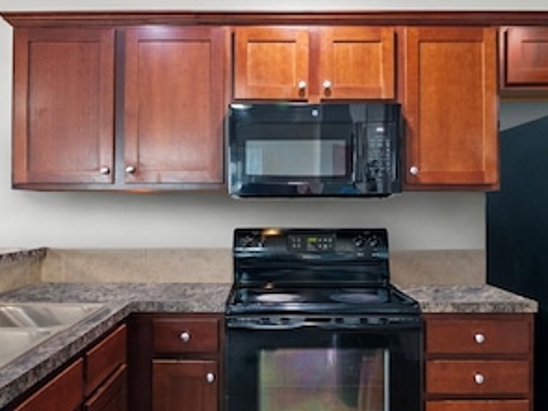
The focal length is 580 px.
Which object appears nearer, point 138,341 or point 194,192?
point 138,341

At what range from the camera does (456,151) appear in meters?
2.63

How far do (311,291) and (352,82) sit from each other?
96 centimetres

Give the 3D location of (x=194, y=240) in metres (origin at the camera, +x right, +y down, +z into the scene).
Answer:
(-0.42, 0.19, 2.97)

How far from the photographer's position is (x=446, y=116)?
264 cm

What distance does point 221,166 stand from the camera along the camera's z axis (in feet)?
8.58

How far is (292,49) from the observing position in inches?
104

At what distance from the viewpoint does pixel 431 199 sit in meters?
3.00

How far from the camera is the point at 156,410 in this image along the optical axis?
2270mm

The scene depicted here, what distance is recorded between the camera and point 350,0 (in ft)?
10.1

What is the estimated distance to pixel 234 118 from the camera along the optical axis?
8.24 ft

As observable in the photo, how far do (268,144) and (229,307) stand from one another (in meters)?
0.73

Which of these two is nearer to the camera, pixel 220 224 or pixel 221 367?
pixel 221 367

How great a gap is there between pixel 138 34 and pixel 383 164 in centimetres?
124

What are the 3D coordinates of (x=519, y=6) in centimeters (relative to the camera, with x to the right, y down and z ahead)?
(126, -101, 309)

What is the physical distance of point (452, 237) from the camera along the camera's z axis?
300 cm

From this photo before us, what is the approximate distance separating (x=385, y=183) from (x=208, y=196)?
0.93 m

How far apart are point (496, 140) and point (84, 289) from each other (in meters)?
2.01

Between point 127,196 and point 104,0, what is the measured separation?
102cm

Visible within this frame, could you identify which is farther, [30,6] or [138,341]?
[30,6]

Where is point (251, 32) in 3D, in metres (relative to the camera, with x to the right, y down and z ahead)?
(-0.10, -0.76, 2.64)
